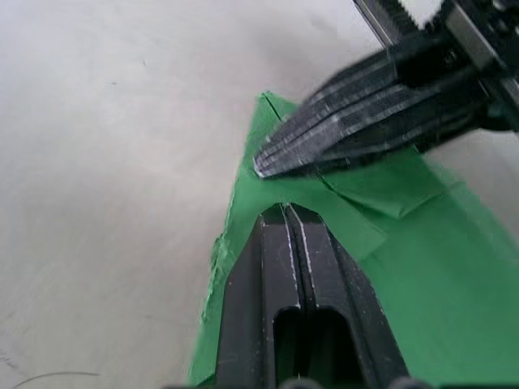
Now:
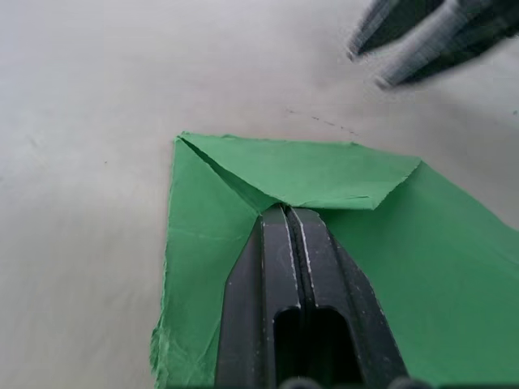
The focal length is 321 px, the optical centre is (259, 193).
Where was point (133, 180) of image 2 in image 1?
[214, 119]
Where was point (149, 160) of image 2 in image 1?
[230, 108]
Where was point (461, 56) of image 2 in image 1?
moved
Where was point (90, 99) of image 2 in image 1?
[191, 42]
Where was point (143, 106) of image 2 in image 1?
[234, 62]
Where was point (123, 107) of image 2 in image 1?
[217, 57]
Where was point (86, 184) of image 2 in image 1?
[175, 110]
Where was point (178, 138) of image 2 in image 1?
[263, 95]
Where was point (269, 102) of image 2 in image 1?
hidden
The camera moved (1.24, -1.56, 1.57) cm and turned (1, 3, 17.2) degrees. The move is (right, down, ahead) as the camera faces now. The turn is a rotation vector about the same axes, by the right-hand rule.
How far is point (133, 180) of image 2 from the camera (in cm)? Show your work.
Same point in image 1: (214, 119)
Lens distortion: small
Corrected for the turn = (214, 119) rotated by (-1, -3, -17.2) degrees = (178, 143)
Disparity in x = 178 − 133 = 45 px
Pixels from centre = 178 − 259 = -81 px
Depth = (focal length × move right − pixels from centre × move ahead) / disparity = (321 × 1.24 − (-81) × 1.57) / 45 = (398.04 − (-127.17)) / 45 = 525.21 / 45 = 11.7 cm
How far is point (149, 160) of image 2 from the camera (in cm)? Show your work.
Same point in image 1: (230, 108)
Lens distortion: small
Corrected for the turn = (230, 108) rotated by (-1, -3, -17.2) degrees = (190, 128)
Disparity in x = 190 − 149 = 41 px
Pixels from centre = 190 − 259 = -69 px
Depth = (focal length × move right − pixels from centre × move ahead) / disparity = (321 × 1.24 − (-69) × 1.57) / 41 = (398.04 − (-108.33)) / 41 = 506.37 / 41 = 12.4 cm
